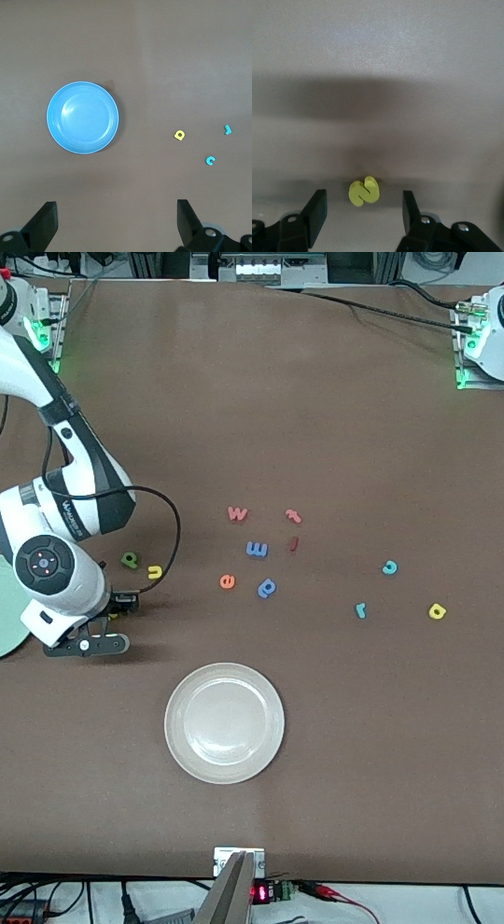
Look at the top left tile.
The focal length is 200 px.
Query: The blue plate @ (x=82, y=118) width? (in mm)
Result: 198 mm.
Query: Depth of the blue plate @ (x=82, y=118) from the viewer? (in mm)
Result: 575 mm.
